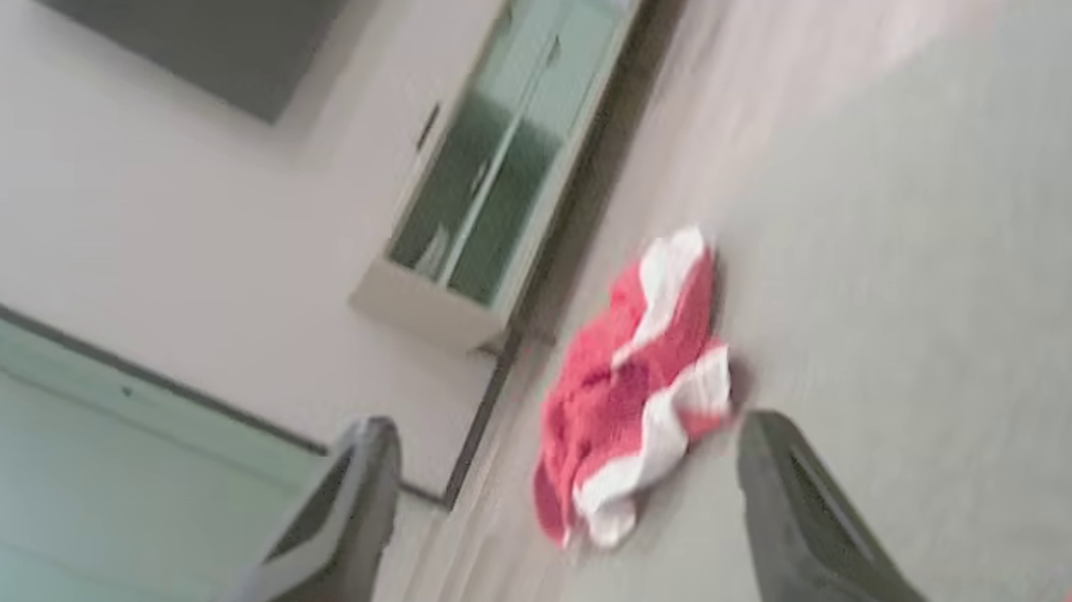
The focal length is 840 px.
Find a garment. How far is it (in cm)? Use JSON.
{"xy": [665, 402], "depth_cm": 42.0}
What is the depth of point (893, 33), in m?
1.269
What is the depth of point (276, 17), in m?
2.283
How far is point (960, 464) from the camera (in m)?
0.263
